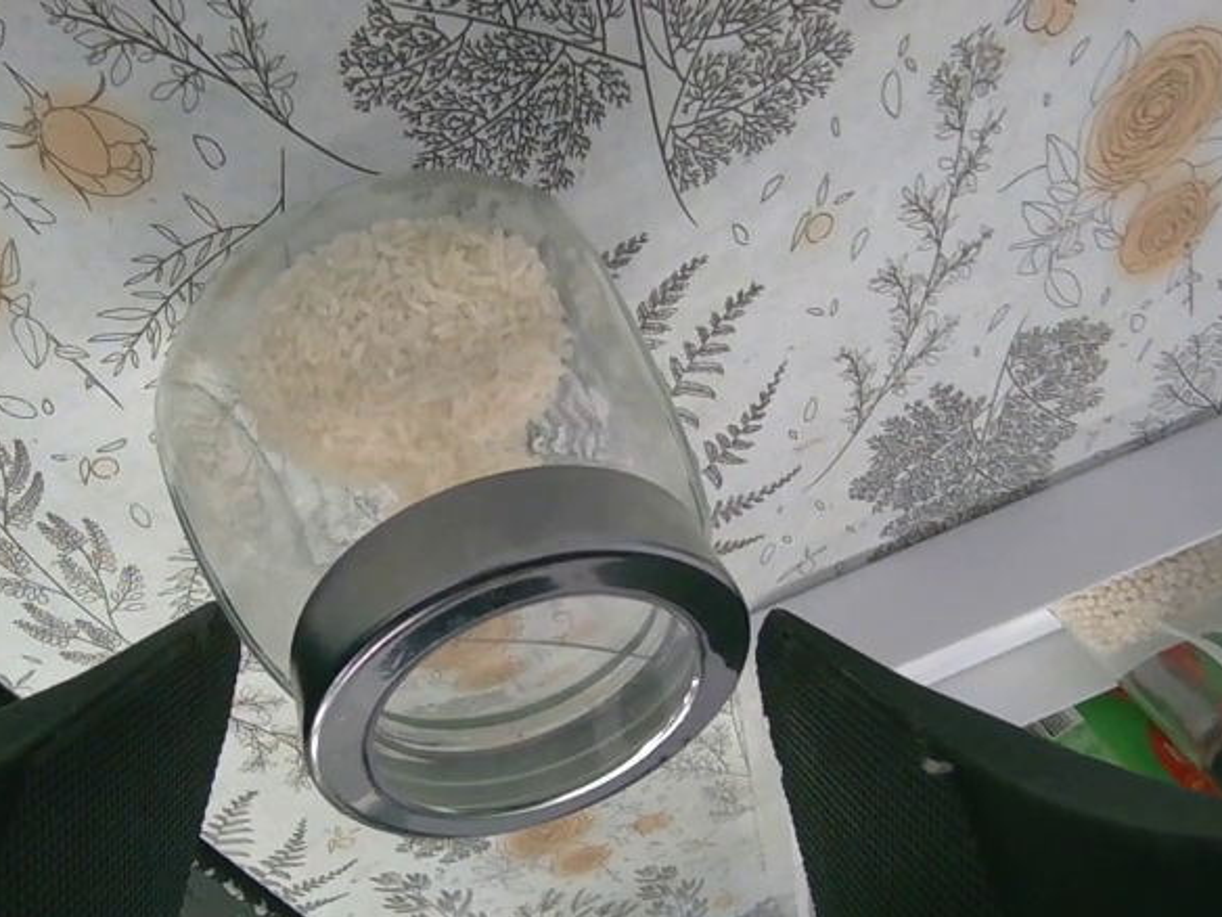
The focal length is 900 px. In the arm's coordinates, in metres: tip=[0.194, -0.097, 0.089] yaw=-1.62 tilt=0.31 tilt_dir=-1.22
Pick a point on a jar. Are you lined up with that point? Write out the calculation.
Jar: pixel (432, 472)
Going straight down, the gripper lands at: (499, 625)
Offset right in the image ≈ -0.009 m
Offset up in the image ≈ 0.036 m
Image right, in the arm's axes = (cos(yaw), sin(yaw)) = (cos(-1.62), sin(-1.62)) = (-0.049, -0.999)
Image up, in the arm's axes = (-sin(yaw), cos(yaw)) = (0.999, -0.049)
Move = offset right · image right + offset up · image up = -0.009 · (-0.049, -0.999) + 0.036 · (0.999, -0.049) = (0.036, 0.007) m
New position = tip + move = (0.194, -0.097) + (0.036, 0.007) = (0.230, -0.090) m
Length of the move = √(0.036² + 0.007²) = 0.037 m
Lined up (within 0.02 m)? 0.037 ≥ 0.02, so no
